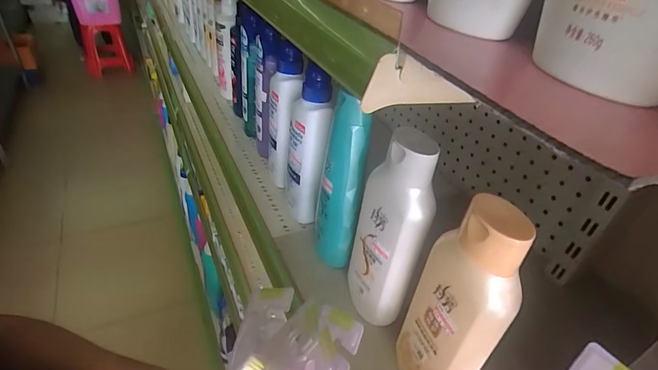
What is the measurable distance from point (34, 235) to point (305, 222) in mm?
1868

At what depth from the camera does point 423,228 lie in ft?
1.101

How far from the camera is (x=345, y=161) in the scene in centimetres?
39.6

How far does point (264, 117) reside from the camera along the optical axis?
61.7 cm

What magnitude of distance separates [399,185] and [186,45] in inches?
42.17

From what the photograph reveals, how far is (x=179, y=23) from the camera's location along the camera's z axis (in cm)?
117.1

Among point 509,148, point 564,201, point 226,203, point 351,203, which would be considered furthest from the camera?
point 226,203

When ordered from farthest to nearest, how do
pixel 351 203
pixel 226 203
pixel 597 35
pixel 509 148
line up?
pixel 226 203 > pixel 509 148 > pixel 351 203 > pixel 597 35

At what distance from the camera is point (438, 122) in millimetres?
680

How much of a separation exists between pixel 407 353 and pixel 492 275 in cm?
14.3

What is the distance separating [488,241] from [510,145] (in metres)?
0.370

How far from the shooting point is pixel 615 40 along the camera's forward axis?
14.3 cm

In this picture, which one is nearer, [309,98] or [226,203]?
[309,98]

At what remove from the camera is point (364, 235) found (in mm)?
375

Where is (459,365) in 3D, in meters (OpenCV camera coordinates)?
(0.100, 0.139, 0.291)

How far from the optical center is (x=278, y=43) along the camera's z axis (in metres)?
0.534

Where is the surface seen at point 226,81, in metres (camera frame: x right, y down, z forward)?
(-0.211, -0.214, 0.785)

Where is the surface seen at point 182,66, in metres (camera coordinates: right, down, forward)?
(-0.347, -0.281, 0.900)

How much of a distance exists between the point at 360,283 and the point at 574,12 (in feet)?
1.021

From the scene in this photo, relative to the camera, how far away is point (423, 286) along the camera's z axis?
313 mm

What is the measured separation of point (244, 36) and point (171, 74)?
3.276ft

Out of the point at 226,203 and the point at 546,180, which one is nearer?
the point at 546,180

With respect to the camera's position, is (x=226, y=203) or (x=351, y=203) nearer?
(x=351, y=203)
